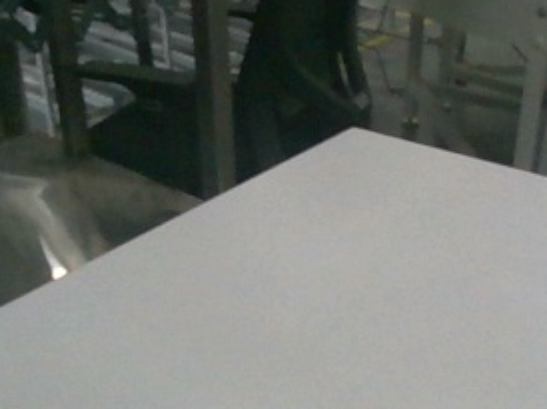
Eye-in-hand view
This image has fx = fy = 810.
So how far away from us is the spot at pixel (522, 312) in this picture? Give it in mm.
around 582 millimeters

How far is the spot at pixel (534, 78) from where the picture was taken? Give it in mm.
around 1706 millimeters

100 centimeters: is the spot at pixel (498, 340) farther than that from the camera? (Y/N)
N

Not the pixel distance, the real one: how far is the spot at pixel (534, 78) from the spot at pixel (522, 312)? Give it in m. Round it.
around 1.23 meters

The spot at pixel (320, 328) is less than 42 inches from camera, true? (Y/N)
Y

